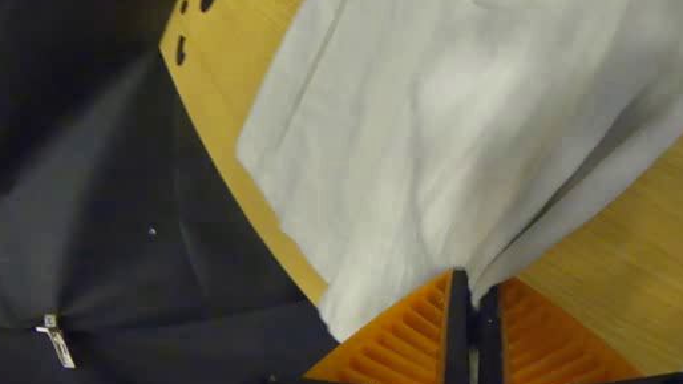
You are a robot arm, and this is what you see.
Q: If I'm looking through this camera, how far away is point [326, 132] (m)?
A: 0.29 m
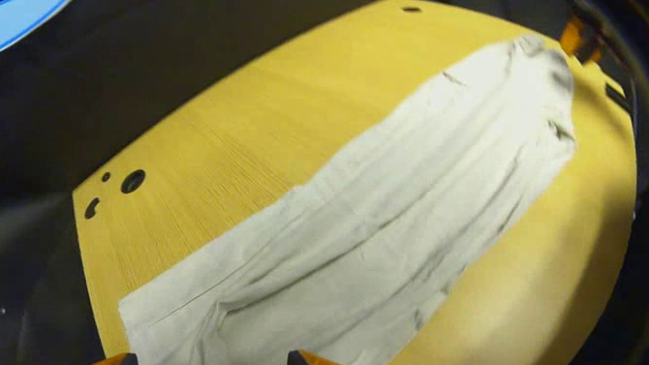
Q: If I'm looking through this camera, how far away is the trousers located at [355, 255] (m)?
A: 0.26 m
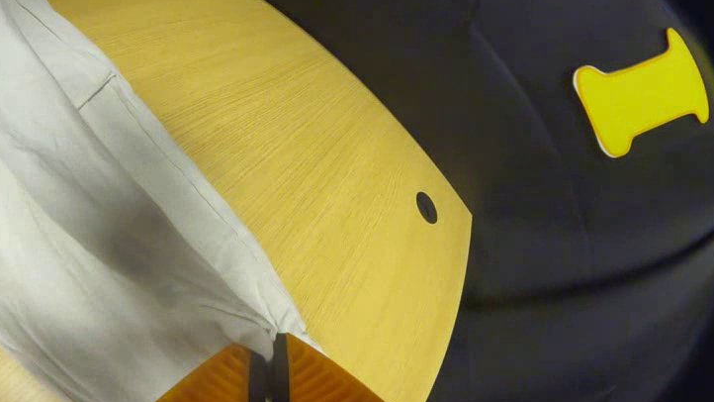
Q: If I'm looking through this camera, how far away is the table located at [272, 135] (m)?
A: 0.31 m
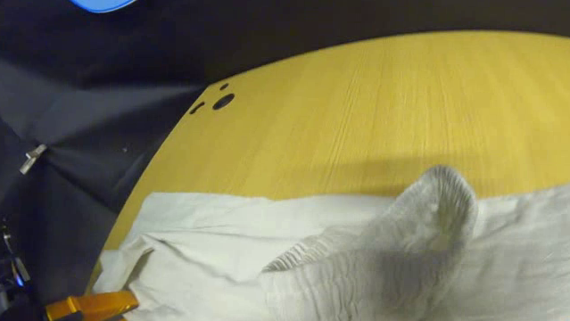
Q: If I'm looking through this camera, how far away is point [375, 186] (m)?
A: 0.25 m
